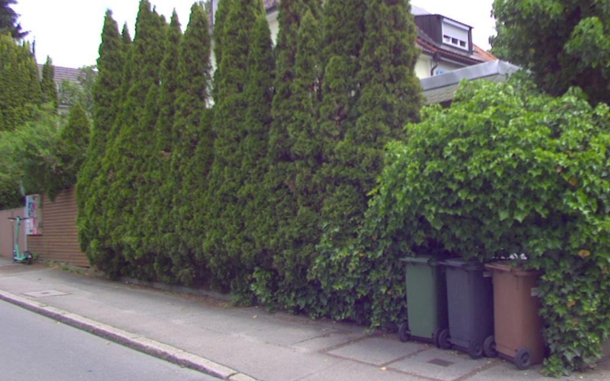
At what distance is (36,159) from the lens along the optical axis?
14407 mm

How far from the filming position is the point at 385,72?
6598mm

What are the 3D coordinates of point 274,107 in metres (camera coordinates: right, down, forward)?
(-0.41, -1.13, 8.11)

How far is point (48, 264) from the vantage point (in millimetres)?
14734

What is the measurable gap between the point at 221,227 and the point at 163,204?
1758 millimetres

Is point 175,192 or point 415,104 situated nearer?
point 415,104

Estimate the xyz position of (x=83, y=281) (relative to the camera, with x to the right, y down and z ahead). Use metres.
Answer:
(-4.31, 1.75, 11.85)

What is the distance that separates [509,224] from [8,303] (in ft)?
28.0

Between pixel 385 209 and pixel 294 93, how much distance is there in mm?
2215

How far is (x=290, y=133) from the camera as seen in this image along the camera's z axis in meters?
7.23

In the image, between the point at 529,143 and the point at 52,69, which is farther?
the point at 52,69

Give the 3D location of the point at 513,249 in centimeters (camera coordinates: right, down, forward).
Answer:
(192, 53, 506)

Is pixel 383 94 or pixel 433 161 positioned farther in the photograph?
pixel 383 94

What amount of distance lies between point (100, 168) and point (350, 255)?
268 inches

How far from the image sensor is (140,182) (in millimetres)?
10518

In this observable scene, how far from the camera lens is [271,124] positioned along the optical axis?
7.69 metres

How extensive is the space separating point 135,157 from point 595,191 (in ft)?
27.3

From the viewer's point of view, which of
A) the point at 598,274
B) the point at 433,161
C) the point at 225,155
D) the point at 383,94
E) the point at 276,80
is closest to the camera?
the point at 598,274

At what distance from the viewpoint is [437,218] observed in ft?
18.7

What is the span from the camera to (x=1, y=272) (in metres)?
14.0

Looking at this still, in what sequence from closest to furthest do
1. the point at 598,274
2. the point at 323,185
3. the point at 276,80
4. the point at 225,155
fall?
1. the point at 598,274
2. the point at 323,185
3. the point at 276,80
4. the point at 225,155

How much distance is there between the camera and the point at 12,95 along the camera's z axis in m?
20.0

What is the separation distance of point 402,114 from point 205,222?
12.1 ft
